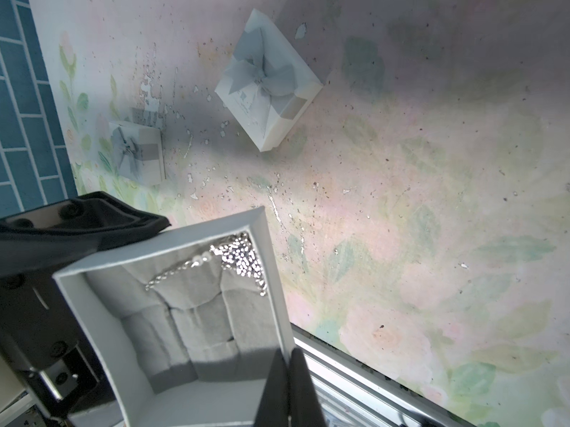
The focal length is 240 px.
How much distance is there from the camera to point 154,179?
0.356 m

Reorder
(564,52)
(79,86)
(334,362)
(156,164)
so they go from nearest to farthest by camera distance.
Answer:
(564,52) → (334,362) → (156,164) → (79,86)

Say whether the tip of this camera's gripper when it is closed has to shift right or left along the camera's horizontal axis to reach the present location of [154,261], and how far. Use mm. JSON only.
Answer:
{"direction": "left", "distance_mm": 60}

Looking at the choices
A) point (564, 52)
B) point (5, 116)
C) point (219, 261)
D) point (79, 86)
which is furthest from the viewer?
point (5, 116)

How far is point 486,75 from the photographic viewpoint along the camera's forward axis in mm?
164

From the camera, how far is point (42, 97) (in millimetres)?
518

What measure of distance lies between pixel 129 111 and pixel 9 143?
33.7 centimetres

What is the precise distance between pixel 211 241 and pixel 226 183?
217 millimetres

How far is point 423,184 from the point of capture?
19.8 cm

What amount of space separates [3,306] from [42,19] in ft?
1.923

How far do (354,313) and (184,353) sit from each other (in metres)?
0.194

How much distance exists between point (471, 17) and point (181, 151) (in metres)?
0.323

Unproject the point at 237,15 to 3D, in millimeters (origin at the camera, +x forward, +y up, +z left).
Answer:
(245, 184, 47)

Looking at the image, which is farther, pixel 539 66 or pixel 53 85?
pixel 53 85

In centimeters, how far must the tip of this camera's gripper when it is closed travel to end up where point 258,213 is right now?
5.5

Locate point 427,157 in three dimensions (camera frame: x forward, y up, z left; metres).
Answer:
(0.192, 0.041, -0.113)

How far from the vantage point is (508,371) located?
20.1cm

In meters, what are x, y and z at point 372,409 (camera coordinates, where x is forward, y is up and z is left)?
(0.282, -0.220, -0.105)

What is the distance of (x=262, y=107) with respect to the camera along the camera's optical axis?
212 millimetres

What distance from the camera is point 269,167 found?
27.2 cm

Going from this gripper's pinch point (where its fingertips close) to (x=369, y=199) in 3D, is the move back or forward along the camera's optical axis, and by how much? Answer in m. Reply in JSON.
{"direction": "forward", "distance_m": 0.130}

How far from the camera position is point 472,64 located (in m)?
0.166

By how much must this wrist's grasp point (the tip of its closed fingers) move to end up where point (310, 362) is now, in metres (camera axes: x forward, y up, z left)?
(0.220, -0.130, -0.034)

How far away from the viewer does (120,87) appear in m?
0.375

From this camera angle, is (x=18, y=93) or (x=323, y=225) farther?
(x=18, y=93)

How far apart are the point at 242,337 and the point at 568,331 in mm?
237

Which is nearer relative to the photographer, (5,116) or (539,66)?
(539,66)
